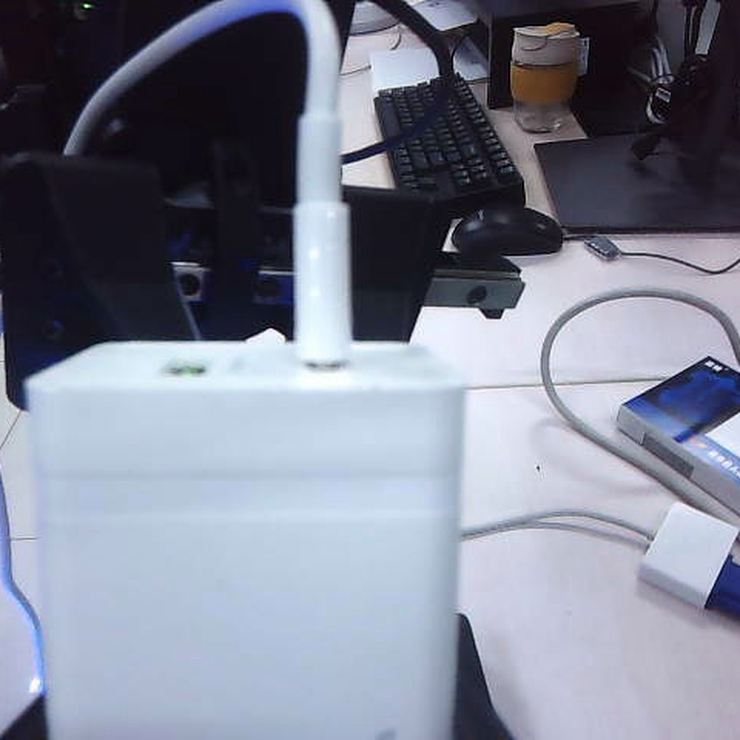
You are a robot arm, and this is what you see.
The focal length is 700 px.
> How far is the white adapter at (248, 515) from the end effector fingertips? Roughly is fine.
3 cm
